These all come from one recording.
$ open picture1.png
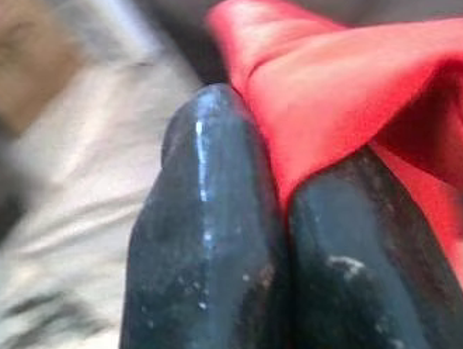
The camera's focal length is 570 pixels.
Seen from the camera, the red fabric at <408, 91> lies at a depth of 6.7 cm.
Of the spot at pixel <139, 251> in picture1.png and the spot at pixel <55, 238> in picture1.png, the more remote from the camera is the spot at pixel <55, 238> in picture1.png.
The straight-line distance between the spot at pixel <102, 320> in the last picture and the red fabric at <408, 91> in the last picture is 93.2 cm.
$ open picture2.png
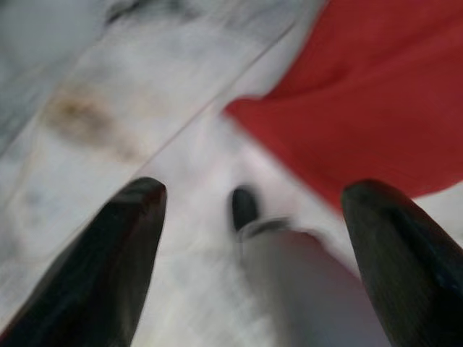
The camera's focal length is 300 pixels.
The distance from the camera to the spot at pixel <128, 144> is 63.7 cm.
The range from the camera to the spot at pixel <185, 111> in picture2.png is 63.2 cm.
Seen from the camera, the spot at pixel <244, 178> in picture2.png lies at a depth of 63.2 cm.
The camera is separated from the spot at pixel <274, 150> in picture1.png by 6.6 cm.
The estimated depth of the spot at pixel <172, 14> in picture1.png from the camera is 47.6 cm.
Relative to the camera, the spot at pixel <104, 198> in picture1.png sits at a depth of 106.8 cm.
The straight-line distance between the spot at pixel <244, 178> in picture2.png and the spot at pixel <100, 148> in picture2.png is 31.6 cm.
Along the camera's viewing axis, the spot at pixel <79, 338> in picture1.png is 93.3 cm out.
